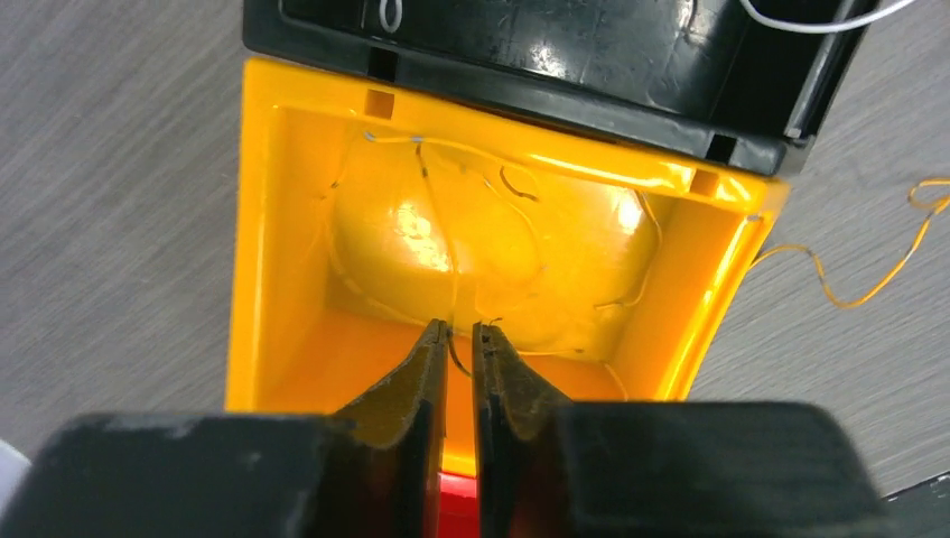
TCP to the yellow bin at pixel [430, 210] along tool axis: 7.3 centimeters.
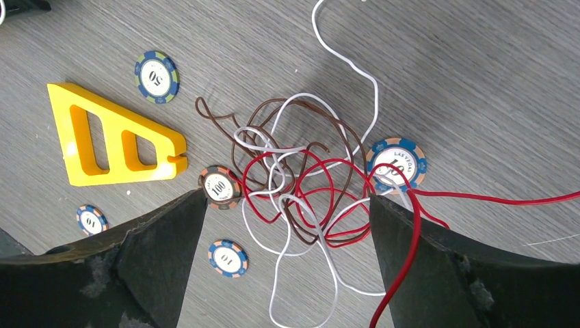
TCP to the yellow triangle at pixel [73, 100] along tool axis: 11.5 centimeters.
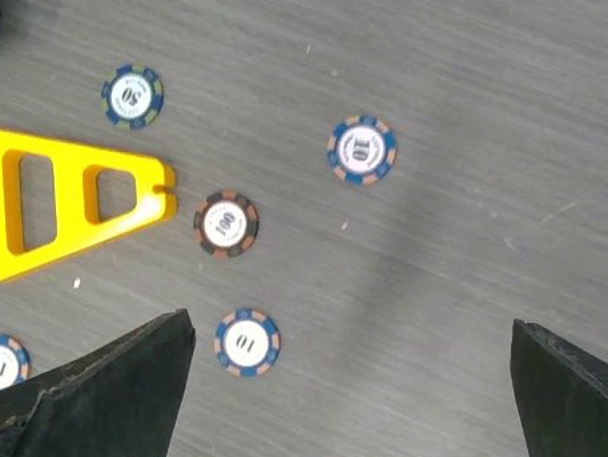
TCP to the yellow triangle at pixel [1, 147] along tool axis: 19.7 centimeters.
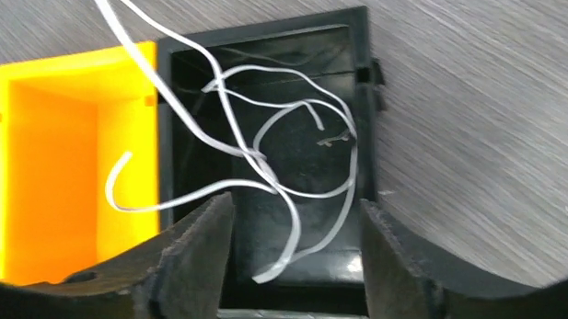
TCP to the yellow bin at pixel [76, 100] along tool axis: 14.7 centimeters.
